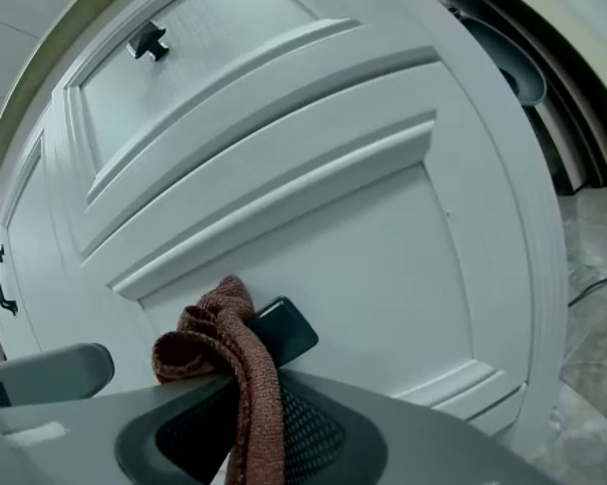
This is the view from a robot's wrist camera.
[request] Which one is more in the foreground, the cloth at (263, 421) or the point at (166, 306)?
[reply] the cloth at (263, 421)
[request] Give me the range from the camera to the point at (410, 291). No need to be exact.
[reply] 11 centimeters
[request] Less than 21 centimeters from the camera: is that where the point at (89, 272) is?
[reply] yes
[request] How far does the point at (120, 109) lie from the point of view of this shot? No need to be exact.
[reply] 11 centimeters
